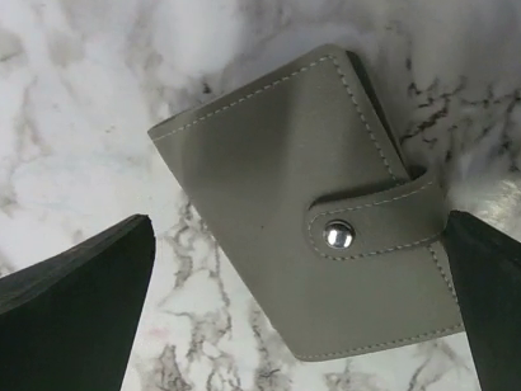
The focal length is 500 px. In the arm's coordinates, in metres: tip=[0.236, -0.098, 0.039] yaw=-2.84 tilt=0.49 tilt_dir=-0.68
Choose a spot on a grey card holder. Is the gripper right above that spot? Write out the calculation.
Grey card holder: at (291, 168)
Going straight down, the gripper lands at: (308, 206)
Error right in the picture ≈ -0.006 m
Error up in the picture ≈ 0.011 m
Picture right, in the arm's axes = (cos(yaw), sin(yaw)) = (cos(-2.84), sin(-2.84)) = (-0.955, -0.297)
Picture up, in the arm's axes = (-sin(yaw), cos(yaw)) = (0.297, -0.955)
Move = error right × picture right + error up × picture up = -0.006 × (-0.955, -0.297) + 0.011 × (0.297, -0.955) = (0.009, -0.009) m
Goal = tip + move = (0.236, -0.098) + (0.009, -0.009) = (0.245, -0.107) m
Distance to move = √(0.009² + (-0.009)²) = 0.013 m
Lined up (within 0.02 m)? 0.013 < 0.02, so yes
